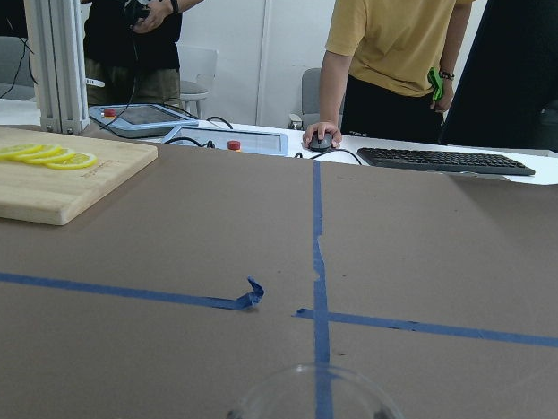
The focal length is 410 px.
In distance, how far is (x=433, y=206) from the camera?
1.725ft

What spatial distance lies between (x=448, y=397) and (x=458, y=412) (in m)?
0.01

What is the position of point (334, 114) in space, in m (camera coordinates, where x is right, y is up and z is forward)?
(0.174, 0.297, 1.296)

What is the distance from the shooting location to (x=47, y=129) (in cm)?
63.8

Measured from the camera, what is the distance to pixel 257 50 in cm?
240.7

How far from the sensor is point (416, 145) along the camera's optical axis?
128.9cm

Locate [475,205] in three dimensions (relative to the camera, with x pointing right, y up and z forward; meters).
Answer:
(0.257, 0.005, 0.543)

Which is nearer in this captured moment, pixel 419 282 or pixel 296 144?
pixel 419 282

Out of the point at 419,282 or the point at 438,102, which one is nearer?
the point at 419,282

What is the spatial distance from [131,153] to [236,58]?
6.720 ft

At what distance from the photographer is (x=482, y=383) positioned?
9.98 inches

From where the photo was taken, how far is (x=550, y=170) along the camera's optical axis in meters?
1.17

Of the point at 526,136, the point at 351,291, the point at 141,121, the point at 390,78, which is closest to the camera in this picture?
the point at 351,291

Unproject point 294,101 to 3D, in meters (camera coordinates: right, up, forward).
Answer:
(0.092, 0.652, 2.511)

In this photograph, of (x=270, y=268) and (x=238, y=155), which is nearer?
(x=270, y=268)

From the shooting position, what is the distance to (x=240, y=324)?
282 mm

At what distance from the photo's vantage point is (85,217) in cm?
40.6

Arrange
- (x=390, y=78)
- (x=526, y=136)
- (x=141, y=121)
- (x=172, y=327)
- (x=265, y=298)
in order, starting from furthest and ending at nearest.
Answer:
1. (x=390, y=78)
2. (x=141, y=121)
3. (x=526, y=136)
4. (x=265, y=298)
5. (x=172, y=327)

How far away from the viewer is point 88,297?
293mm

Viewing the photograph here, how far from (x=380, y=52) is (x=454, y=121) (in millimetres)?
820

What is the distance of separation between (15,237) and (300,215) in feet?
0.89

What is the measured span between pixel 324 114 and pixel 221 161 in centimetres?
75.4

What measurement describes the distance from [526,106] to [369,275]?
538mm
